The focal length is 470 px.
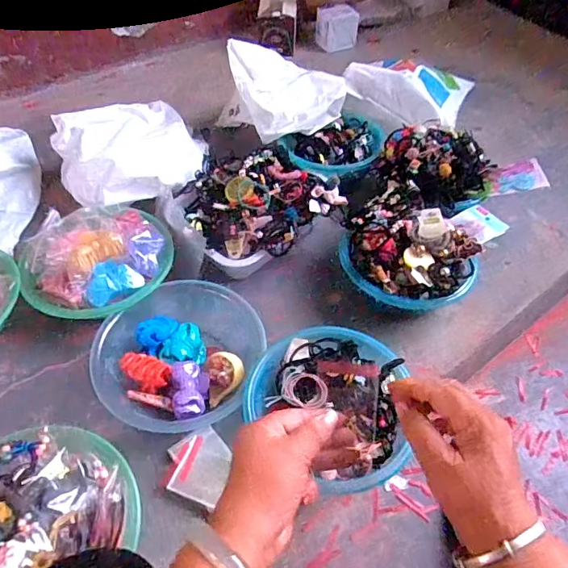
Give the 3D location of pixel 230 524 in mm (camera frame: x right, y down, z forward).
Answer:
(-34, 152, 296)

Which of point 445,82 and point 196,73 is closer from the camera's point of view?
point 445,82

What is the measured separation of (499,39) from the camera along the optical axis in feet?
4.626

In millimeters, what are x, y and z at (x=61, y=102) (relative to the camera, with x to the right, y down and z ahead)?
(-596, -488, 1258)

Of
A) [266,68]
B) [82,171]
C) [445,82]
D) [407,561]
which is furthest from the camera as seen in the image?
[445,82]

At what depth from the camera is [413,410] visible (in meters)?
0.348

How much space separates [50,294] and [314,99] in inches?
26.31

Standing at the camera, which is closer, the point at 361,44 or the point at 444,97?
the point at 444,97

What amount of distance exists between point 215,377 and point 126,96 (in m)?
0.968

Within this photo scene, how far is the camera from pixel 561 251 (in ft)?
3.036

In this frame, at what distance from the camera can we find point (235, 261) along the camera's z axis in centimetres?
77.7

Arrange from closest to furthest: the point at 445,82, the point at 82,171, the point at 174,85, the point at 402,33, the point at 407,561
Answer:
1. the point at 407,561
2. the point at 82,171
3. the point at 445,82
4. the point at 174,85
5. the point at 402,33

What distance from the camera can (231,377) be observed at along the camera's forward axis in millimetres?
674

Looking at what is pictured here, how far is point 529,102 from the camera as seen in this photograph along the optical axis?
1303mm

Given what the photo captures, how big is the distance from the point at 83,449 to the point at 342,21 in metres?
1.416

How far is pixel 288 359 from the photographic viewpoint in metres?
0.671

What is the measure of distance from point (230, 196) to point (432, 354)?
1.395 ft

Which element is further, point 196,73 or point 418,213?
point 196,73

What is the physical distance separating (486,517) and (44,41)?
54.61 inches

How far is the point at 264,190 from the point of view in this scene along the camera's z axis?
80.3 cm

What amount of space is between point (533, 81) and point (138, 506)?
144.8 centimetres

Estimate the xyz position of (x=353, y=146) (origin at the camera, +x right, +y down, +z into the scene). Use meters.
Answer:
(0.150, -0.295, 1.006)

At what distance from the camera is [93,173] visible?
85.9 cm
